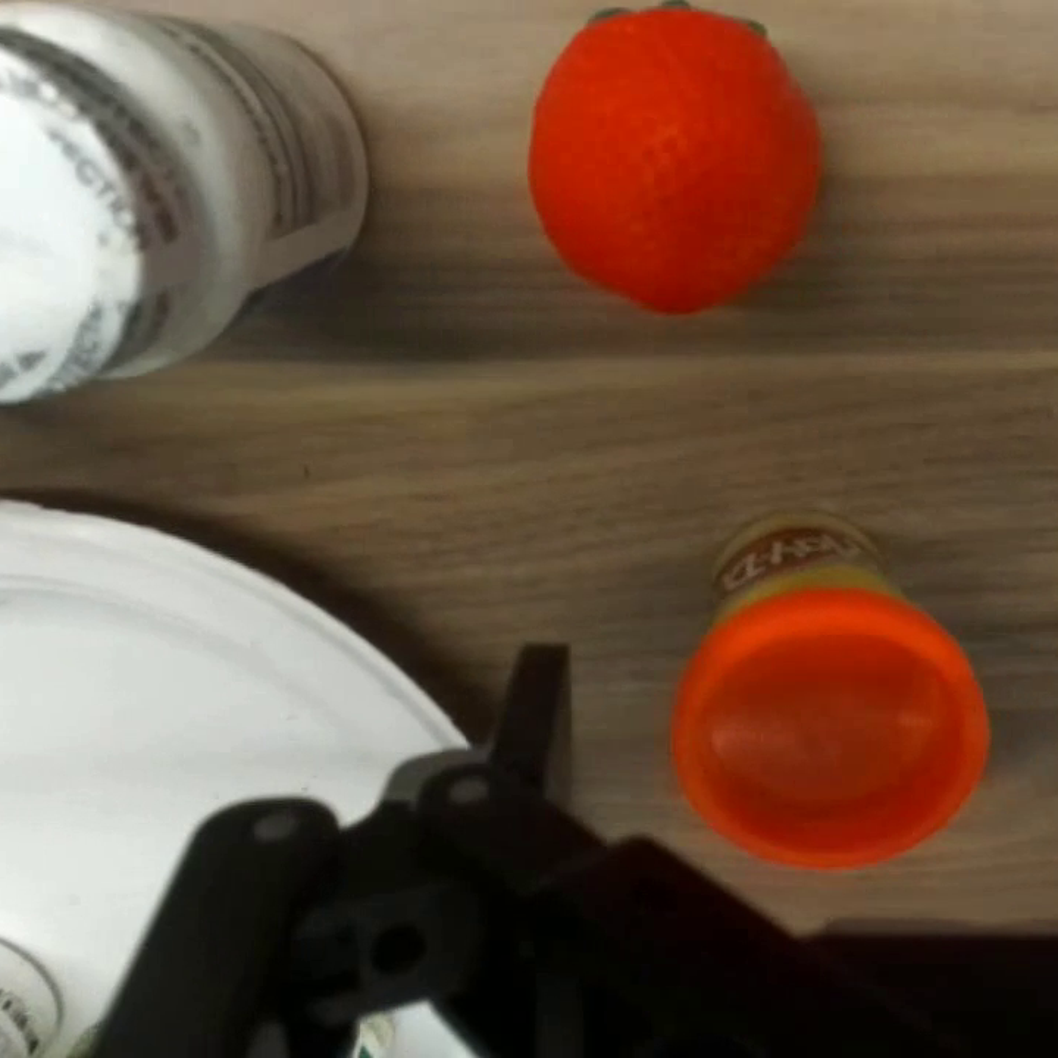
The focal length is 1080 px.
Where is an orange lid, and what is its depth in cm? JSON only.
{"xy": [830, 735], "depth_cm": 17.7}
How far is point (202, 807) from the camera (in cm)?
24.9
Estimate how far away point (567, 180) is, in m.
0.16
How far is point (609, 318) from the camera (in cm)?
20.3
